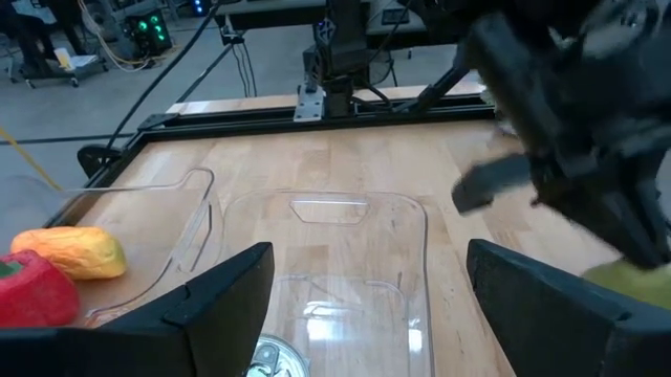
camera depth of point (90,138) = 242cm
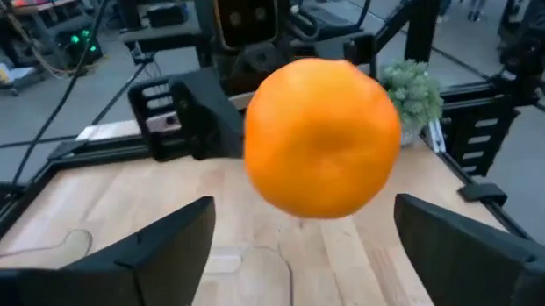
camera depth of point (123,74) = 361cm
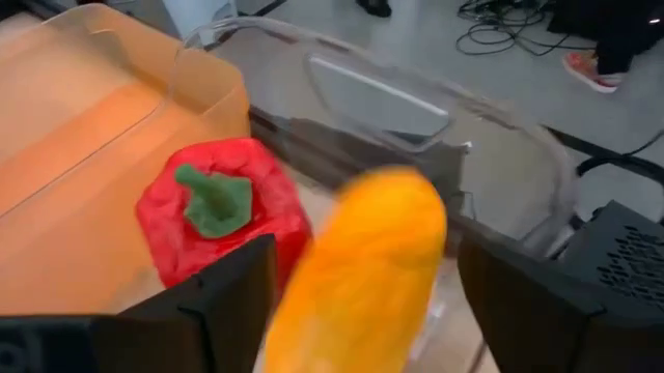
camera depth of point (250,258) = 8cm
